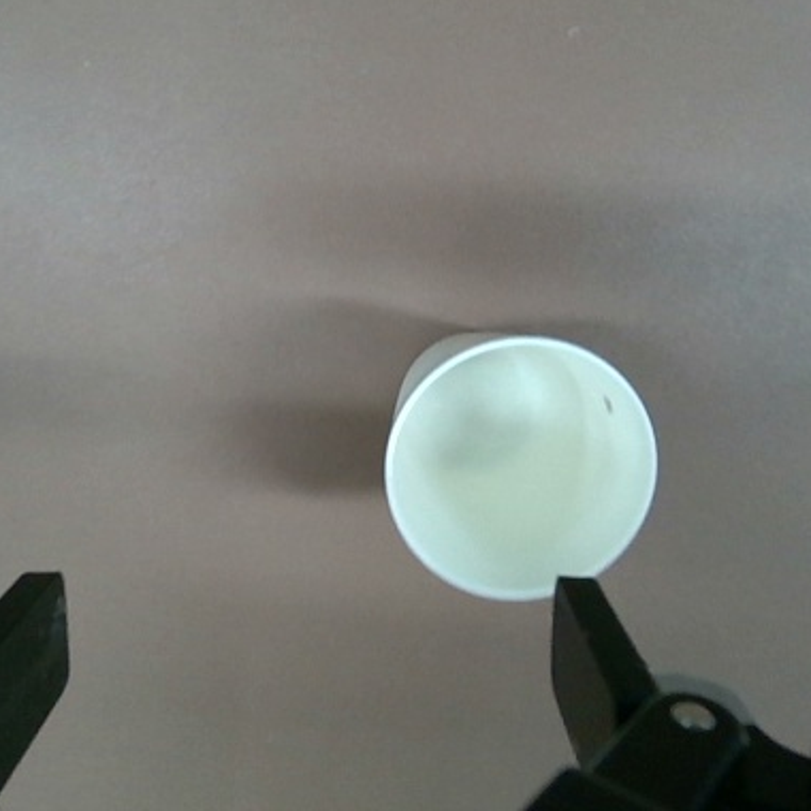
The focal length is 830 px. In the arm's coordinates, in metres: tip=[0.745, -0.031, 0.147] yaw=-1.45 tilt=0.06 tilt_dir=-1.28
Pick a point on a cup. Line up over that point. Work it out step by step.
Cup: pixel (521, 447)
Spot straight below the gripper: (310, 441)
Gap right in the image ≈ 0.078 m
Gap up in the image ≈ -0.001 m
Image right, in the arm's axes = (cos(yaw), sin(yaw)) = (cos(-1.45), sin(-1.45)) = (0.121, -0.993)
Image up, in the arm's axes = (-sin(yaw), cos(yaw)) = (0.993, 0.121)
Move = gap right × image right + gap up × image up = 0.078 × (0.121, -0.993) + (-0.001) × (0.993, 0.121) = (0.008, -0.078) m
Target = tip + move = (0.745, -0.031) + (0.008, -0.078) = (0.753, -0.109) m
Length of the move = √(0.008² + (-0.078)²) = 0.078 m
Lined up already (within 0.02 m)? 0.078 ≥ 0.02, so no
